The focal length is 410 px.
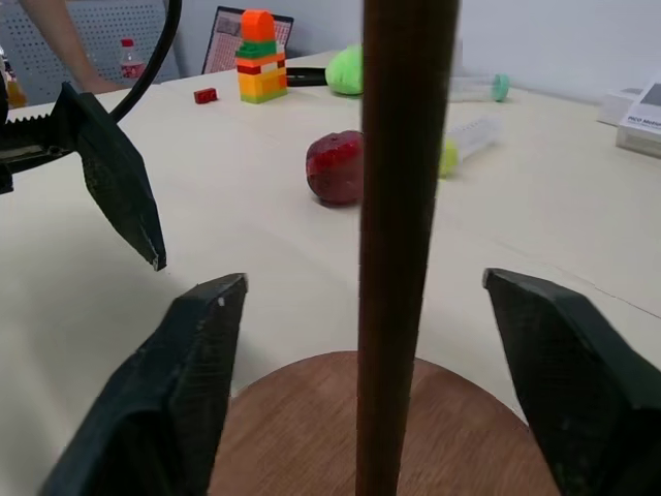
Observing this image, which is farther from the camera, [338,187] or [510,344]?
[338,187]

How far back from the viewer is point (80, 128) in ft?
0.459

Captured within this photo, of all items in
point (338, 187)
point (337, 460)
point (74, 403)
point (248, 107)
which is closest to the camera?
point (337, 460)

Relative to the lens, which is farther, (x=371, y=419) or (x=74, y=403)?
(x=74, y=403)

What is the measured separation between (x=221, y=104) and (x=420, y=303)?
0.565 metres

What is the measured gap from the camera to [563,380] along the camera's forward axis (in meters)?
0.069

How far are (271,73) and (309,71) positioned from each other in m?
0.124

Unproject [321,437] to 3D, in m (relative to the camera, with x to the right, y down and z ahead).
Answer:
(-0.001, 0.073, 0.156)

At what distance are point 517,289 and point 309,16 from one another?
887 millimetres

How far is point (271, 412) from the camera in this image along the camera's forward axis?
0.166m

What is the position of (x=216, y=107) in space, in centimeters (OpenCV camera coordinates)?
(-14.7, -19.1, 55.3)

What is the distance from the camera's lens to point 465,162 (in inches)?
15.79

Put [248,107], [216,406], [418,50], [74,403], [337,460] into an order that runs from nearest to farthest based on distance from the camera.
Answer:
[418,50], [216,406], [337,460], [74,403], [248,107]

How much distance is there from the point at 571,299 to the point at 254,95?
21.33 inches

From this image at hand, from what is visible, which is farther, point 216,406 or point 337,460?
point 337,460

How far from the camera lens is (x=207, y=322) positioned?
0.238 feet

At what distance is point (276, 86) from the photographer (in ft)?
1.870

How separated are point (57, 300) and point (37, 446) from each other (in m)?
0.096

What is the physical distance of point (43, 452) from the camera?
0.164 m

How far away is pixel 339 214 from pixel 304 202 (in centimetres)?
3.4

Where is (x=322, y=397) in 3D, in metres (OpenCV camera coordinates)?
(-0.001, 0.063, 0.172)

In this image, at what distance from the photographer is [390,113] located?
0.047 metres

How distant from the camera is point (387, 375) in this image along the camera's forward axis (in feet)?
0.236
